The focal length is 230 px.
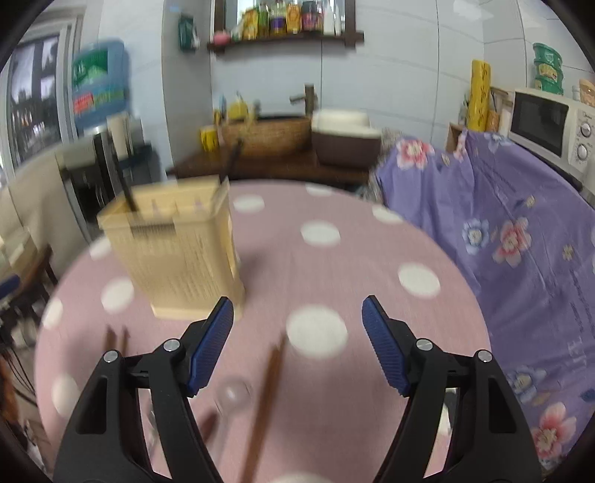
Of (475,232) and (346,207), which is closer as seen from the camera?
(346,207)

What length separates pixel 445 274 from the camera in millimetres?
329

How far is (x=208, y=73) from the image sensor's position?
922 mm

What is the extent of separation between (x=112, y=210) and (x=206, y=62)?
3.814ft

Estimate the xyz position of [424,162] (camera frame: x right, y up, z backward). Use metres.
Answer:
(0.407, 0.251, -0.625)

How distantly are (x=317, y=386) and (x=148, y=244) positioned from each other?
0.224 meters

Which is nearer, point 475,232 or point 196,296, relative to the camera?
point 196,296

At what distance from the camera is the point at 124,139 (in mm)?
606

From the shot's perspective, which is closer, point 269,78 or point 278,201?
point 278,201

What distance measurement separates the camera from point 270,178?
77.1 cm

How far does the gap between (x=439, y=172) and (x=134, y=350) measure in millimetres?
874

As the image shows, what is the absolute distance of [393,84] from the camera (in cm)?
86.1

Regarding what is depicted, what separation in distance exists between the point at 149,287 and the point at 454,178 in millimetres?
880

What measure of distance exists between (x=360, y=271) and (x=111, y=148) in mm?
389

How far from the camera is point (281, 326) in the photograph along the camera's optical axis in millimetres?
268

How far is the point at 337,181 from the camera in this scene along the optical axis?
769 millimetres

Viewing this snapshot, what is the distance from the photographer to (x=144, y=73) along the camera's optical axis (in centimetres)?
60.8

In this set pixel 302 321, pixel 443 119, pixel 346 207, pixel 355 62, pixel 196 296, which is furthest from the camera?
pixel 443 119

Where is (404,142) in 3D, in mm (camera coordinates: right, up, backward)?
(370, 339, -680)

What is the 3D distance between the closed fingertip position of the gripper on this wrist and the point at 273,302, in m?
0.178

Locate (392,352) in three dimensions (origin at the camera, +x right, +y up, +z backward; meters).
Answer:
(0.036, -0.042, -0.074)

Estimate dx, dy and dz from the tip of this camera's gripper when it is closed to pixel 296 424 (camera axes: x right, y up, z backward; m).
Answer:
(-0.002, -0.143, -0.040)

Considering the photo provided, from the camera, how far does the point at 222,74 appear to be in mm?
943

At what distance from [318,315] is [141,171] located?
1.019 metres

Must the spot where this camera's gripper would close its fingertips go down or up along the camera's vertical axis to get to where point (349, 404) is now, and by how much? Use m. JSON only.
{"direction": "down", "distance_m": 0.131}

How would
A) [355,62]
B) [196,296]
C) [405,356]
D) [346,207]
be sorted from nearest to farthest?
1. [405,356]
2. [196,296]
3. [346,207]
4. [355,62]

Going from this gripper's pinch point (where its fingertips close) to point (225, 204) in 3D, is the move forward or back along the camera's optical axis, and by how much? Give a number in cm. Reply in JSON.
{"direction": "forward", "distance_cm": 8.6}
